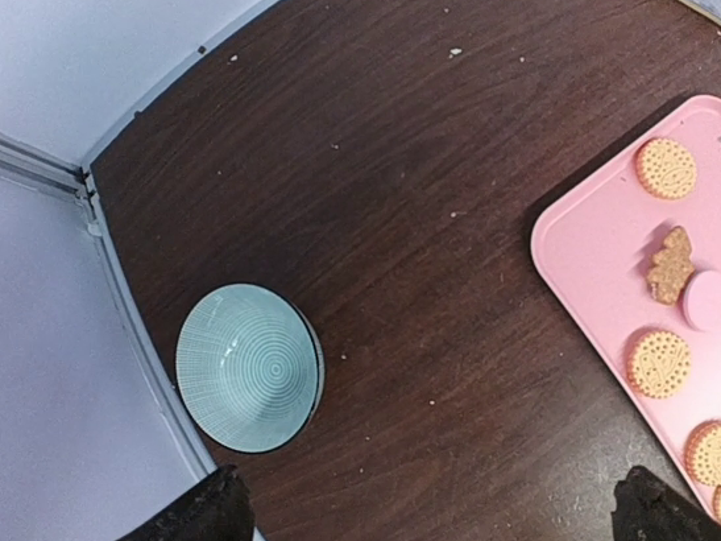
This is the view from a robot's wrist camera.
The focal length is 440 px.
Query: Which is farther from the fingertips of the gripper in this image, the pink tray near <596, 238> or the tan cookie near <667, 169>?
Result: the tan cookie
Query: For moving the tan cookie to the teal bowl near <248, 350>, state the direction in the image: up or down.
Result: down
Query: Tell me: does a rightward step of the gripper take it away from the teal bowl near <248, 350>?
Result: yes
